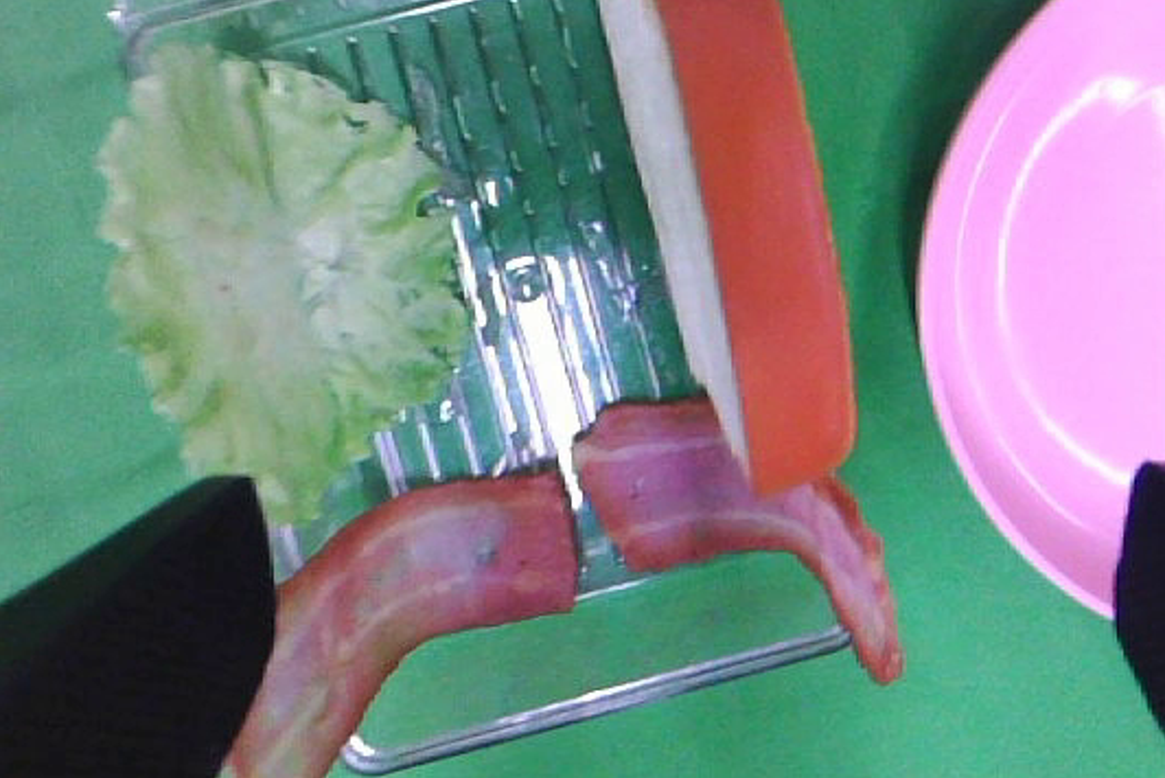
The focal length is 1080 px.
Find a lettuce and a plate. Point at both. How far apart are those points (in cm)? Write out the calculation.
Lettuce: pixel (290, 310), depth: about 28.1 cm
Plate: pixel (1161, 244), depth: about 30.5 cm
Gap in the image plane: about 23.7 cm
Depth gap = 30.5 - 28.1 = 2.4 cm
Distance = sqrt(gap in the image plane^2 + depth gap^2) = sqrt(23.7^2 + 2.4^2) = 23.8 cm
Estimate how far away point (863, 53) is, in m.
0.30
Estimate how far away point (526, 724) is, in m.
0.27
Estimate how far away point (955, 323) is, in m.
0.29
